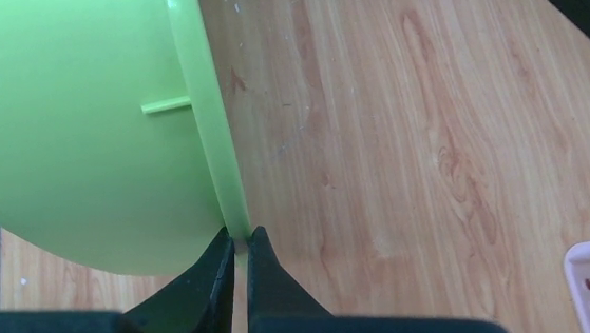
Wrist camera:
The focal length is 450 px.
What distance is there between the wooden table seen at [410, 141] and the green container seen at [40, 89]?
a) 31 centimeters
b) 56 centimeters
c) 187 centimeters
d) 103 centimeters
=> a) 31 centimeters
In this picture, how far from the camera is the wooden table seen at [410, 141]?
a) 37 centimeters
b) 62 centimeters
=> a) 37 centimeters
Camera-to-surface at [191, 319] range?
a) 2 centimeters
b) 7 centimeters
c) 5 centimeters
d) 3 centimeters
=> b) 7 centimeters
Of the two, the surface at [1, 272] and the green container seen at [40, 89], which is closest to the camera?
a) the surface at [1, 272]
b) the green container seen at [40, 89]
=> b) the green container seen at [40, 89]
